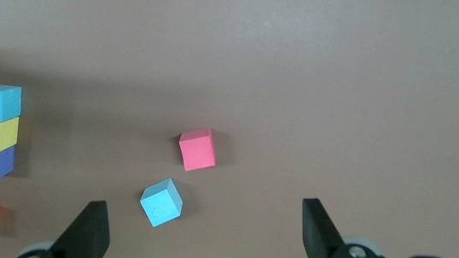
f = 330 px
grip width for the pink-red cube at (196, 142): 6.2 cm
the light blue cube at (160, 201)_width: 7.0 cm
